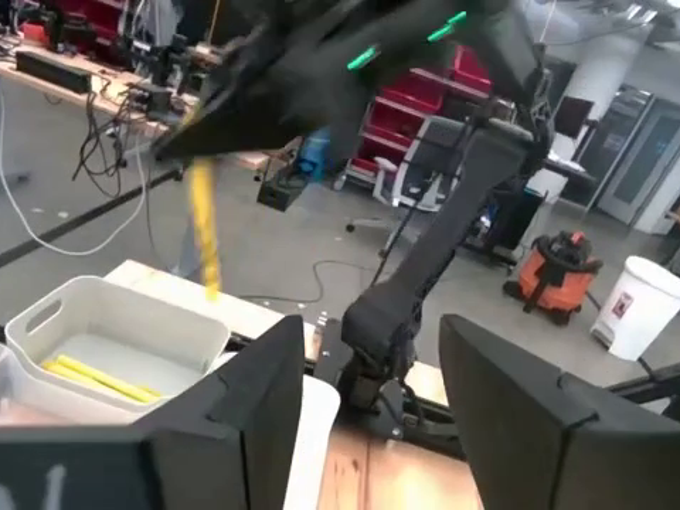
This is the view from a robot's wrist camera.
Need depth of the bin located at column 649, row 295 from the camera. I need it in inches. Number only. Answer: 115.3
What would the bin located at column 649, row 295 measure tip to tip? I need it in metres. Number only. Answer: 0.669
